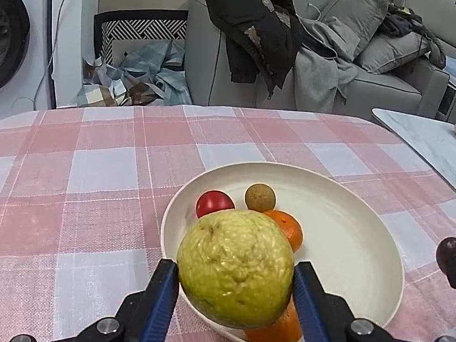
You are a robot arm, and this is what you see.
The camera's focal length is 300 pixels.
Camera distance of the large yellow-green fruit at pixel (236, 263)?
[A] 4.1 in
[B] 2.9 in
A
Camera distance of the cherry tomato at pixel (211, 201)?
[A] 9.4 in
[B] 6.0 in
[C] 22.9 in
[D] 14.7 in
A
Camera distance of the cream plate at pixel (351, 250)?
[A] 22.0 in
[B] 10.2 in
B
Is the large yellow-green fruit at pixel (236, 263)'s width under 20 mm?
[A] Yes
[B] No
B
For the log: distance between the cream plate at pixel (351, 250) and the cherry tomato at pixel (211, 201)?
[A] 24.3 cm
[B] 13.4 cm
B
